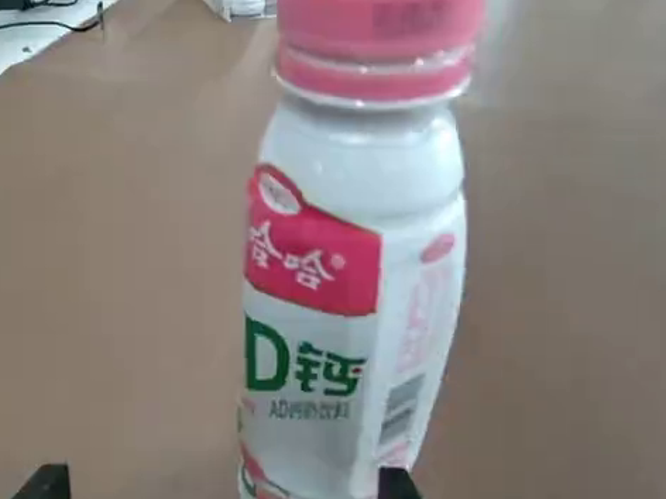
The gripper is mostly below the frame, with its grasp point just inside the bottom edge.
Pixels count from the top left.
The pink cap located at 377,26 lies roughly 11.9 cm from the fingertips.
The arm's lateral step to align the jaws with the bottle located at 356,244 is 3.0 cm right.
